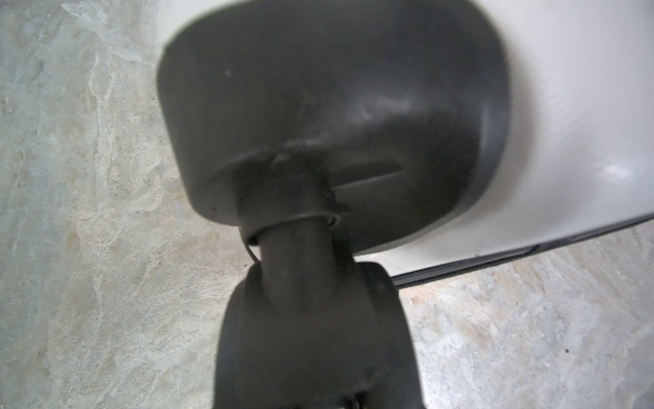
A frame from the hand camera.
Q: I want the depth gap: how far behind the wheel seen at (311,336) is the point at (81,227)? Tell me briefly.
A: The point at (81,227) is farther by 199 mm.
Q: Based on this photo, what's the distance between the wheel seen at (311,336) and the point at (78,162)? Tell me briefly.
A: About 355 mm, straight-line.
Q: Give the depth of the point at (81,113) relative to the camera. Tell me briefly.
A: Close to 275 mm.
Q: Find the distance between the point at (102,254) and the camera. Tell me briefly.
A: I'd estimate 240 mm.
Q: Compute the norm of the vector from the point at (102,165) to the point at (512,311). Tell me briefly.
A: approx 478 mm
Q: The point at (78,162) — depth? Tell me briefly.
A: Maybe 261 mm.
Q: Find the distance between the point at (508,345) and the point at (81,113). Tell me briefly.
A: It's about 538 mm.
